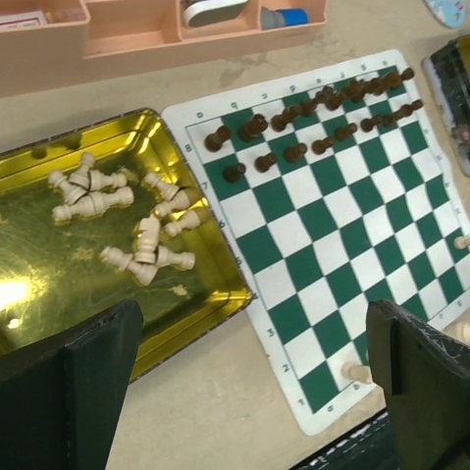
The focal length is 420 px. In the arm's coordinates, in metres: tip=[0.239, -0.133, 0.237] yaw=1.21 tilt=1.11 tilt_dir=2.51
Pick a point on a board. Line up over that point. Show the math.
Board: pixel (342, 224)
Spot straight below the gripper: (139, 319)
Error right in the image: about 0.201 m
Error up in the image: about 0.102 m
Image right, in the arm's axes = (cos(yaw), sin(yaw)) = (cos(1.21), sin(1.21)) = (0.353, 0.936)
Image up, in the arm's axes = (-sin(yaw), cos(yaw)) = (-0.936, 0.353)
Move = error right * image right + error up * image up = 0.201 * (0.353, 0.936) + 0.102 * (-0.936, 0.353) = (-0.025, 0.224) m
Goal = tip + move = (0.239, -0.133) + (-0.025, 0.224) = (0.214, 0.091) m
Distance to move = sqrt((-0.025)^2 + 0.224^2) = 0.225 m
Lined up before the move (within 0.02 m)? 0.225 >= 0.02, so no
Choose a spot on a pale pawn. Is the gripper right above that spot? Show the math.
Pale pawn: pixel (166, 187)
Spot straight below the gripper: (139, 319)
Error right in the image: about 0.010 m
Error up in the image: about 0.105 m
Image right, in the arm's axes = (cos(yaw), sin(yaw)) = (cos(1.21), sin(1.21)) = (0.353, 0.936)
Image up, in the arm's axes = (-sin(yaw), cos(yaw)) = (-0.936, 0.353)
Move = error right * image right + error up * image up = 0.010 * (0.353, 0.936) + 0.105 * (-0.936, 0.353) = (-0.095, 0.046) m
Goal = tip + move = (0.239, -0.133) + (-0.095, 0.046) = (0.144, -0.087) m
Distance to move = sqrt((-0.095)^2 + 0.046^2) = 0.106 m
Lined up (within 0.02 m)? 0.106 >= 0.02, so no
